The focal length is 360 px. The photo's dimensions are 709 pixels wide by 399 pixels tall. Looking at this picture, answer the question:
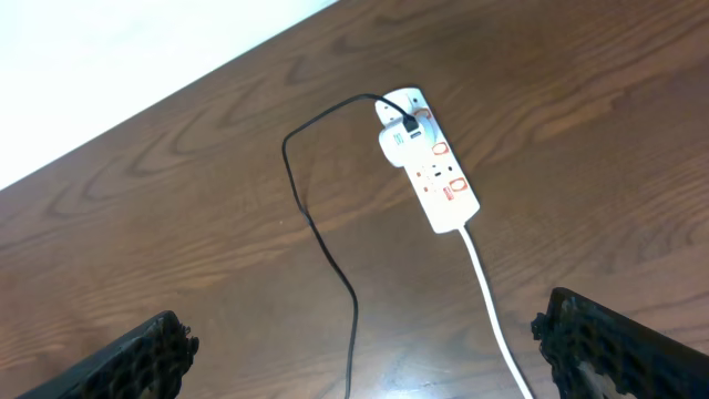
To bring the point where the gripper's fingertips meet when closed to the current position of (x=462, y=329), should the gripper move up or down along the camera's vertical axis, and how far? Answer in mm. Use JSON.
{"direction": "down", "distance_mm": 132}

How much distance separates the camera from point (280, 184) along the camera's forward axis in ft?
1.830

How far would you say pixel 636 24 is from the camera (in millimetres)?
465

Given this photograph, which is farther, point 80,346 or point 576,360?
point 80,346

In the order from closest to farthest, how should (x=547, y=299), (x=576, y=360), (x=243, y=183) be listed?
(x=576, y=360), (x=547, y=299), (x=243, y=183)

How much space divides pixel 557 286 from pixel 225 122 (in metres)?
0.547

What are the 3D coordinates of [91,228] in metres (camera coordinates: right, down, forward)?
(-0.468, 0.056, 0.642)

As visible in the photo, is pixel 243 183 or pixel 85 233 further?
pixel 85 233

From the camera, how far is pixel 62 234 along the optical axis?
658 millimetres

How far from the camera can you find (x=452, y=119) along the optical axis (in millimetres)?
506

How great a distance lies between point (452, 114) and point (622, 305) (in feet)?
1.019

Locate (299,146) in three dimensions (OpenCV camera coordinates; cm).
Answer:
(-8.0, -7.9, 56.1)

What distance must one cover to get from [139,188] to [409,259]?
1.592 ft

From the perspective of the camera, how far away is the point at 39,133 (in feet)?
2.043

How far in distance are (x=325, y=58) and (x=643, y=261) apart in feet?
1.679

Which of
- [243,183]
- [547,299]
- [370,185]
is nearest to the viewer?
[547,299]

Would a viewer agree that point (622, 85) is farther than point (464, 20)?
No

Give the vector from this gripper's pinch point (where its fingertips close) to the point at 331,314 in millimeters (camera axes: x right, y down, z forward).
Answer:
(-27, 127, 405)

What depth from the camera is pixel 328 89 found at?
56.6 cm

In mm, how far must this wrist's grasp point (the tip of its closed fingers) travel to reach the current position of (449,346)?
409

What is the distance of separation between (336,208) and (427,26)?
12.15 inches

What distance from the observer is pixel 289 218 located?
0.543 m

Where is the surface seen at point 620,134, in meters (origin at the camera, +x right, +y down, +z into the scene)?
(0.337, -0.079, 0.446)

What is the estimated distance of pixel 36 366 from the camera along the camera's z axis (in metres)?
0.618

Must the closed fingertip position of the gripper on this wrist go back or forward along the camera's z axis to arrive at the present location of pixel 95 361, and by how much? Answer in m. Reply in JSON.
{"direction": "back", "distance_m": 0.028}

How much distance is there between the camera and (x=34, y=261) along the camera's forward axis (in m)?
0.664

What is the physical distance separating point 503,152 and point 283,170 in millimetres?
321
